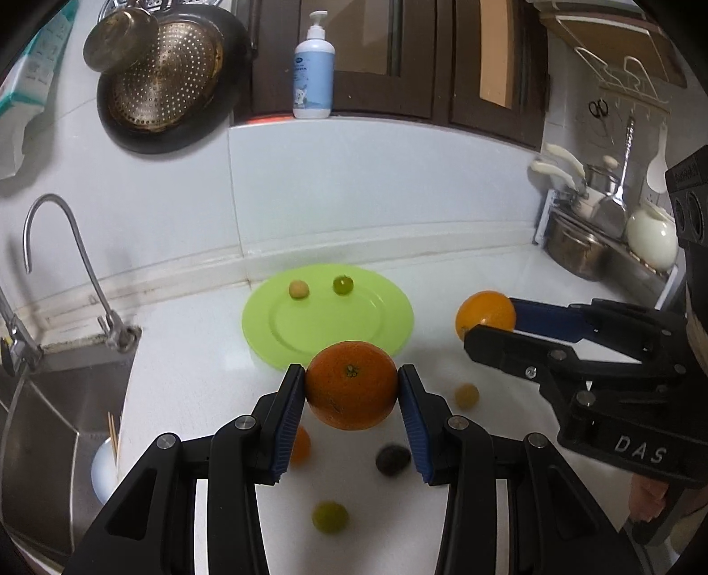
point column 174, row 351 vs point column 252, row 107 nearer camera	point column 174, row 351
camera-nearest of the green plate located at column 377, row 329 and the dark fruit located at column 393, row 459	the dark fruit
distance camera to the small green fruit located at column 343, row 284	15 inches
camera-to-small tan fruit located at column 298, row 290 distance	15 inches
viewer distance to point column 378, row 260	19 inches
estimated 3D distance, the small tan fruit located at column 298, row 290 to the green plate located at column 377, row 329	5 inches
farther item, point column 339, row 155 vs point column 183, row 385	point column 339, row 155
